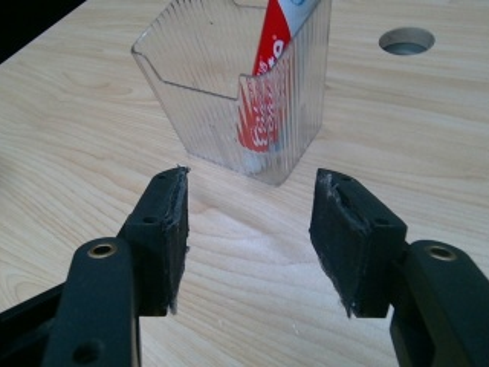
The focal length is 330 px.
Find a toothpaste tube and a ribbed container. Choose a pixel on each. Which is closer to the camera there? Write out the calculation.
Toothpaste tube: pixel (263, 116), depth ~ 19.7 cm
Ribbed container: pixel (194, 49), depth ~ 27.3 cm
Comparison: 19.7 < 27.3
Closer to the camera: toothpaste tube
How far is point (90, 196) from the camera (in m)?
0.30
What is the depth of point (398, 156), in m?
0.25
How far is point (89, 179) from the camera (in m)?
0.31
